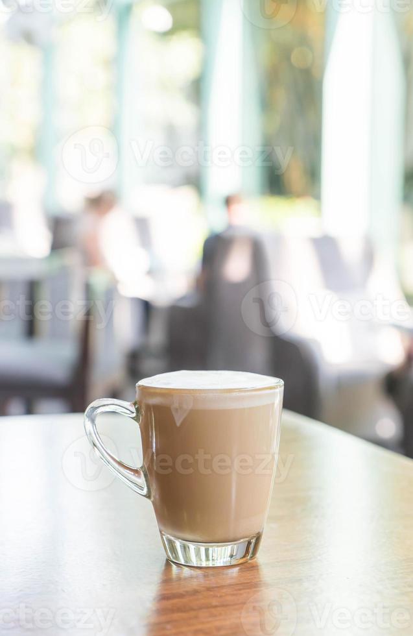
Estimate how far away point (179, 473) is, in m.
0.45
